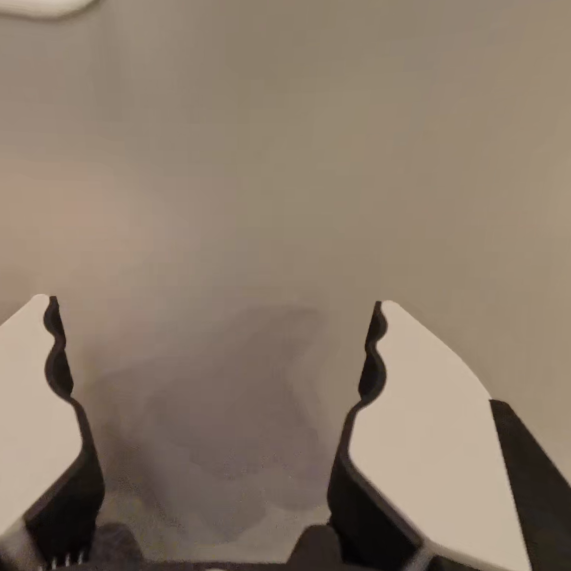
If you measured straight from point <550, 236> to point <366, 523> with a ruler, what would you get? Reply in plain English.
I get 16.4 cm.

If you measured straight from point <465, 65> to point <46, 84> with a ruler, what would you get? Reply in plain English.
I get 20.8 cm.

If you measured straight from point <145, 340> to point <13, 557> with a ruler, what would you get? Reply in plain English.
I get 10.1 cm.

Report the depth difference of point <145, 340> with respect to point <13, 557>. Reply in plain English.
Roughly 9.8 cm farther from the camera.

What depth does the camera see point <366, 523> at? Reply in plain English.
Looks like 7.1 cm.

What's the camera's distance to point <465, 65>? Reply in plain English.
Maybe 22.6 cm.

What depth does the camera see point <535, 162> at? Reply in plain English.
Around 20.7 cm.

